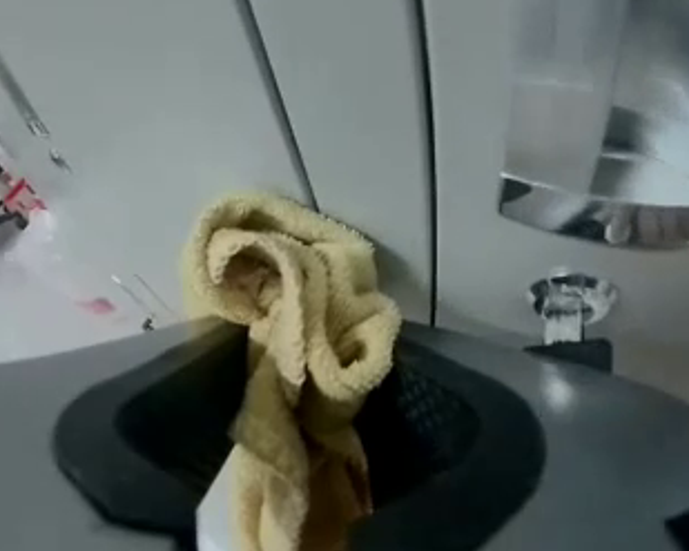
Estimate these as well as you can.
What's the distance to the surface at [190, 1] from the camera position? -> ~2 in.
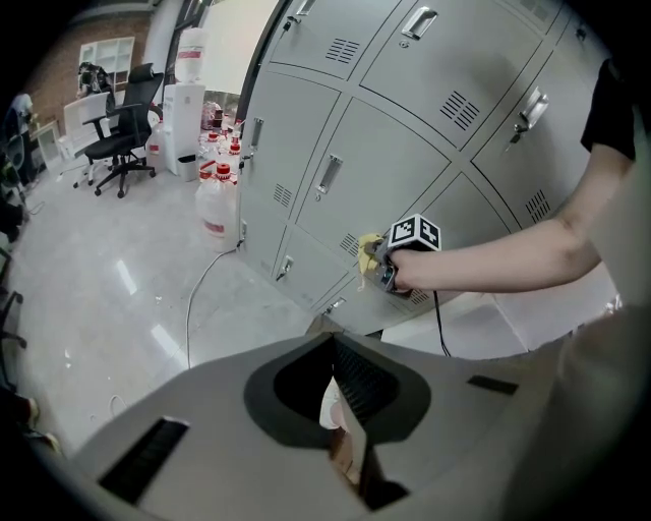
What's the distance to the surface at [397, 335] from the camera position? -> ~23 in.
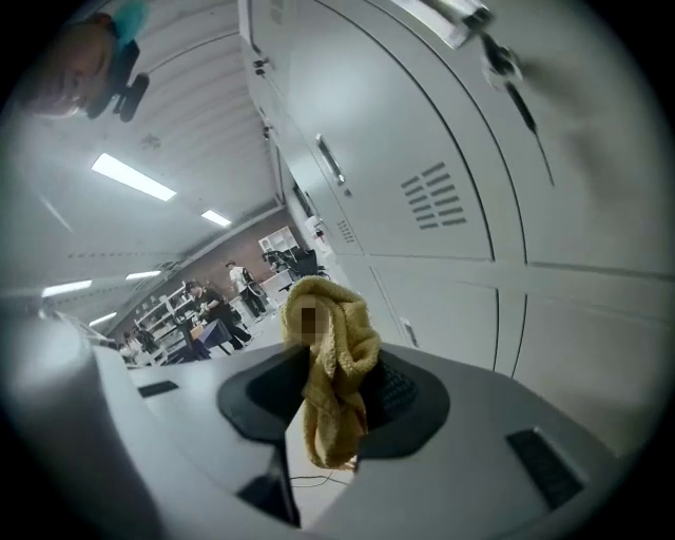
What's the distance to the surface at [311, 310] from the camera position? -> ~4 in.
